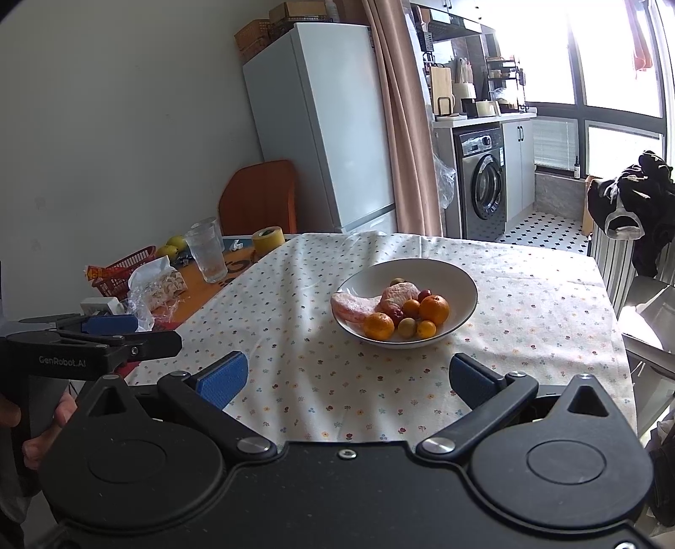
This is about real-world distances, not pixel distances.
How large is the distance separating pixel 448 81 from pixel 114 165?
1826 mm

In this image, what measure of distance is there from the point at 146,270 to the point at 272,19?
1.170 m

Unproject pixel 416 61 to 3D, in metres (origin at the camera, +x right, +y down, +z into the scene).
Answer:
(0.317, -0.989, 1.155)

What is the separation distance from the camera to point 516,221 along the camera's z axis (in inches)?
90.90

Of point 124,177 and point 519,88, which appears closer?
point 124,177

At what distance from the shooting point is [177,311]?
0.596 meters

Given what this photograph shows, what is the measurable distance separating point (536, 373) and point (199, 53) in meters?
1.725

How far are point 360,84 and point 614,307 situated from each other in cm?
144.7

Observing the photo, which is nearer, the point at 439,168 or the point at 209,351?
the point at 209,351

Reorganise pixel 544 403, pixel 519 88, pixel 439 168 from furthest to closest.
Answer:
pixel 519 88 → pixel 439 168 → pixel 544 403

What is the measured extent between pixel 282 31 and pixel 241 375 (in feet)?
4.570

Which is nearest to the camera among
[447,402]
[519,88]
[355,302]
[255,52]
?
[447,402]

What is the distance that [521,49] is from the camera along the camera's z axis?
1.901 meters

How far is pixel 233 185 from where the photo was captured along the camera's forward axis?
1429mm

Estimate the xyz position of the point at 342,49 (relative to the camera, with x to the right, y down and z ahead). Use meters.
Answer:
(-0.017, -0.925, 1.023)

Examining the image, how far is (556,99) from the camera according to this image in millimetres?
1935

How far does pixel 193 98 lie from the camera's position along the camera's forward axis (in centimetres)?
118.7

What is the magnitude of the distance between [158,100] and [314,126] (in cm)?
78.0

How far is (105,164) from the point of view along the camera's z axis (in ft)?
3.304

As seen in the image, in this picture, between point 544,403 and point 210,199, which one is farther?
point 210,199

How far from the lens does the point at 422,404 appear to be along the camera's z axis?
31.5 cm

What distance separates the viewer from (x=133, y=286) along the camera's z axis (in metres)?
0.585

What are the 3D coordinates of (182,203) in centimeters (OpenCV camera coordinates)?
(-78.1, -35.6, 131.6)
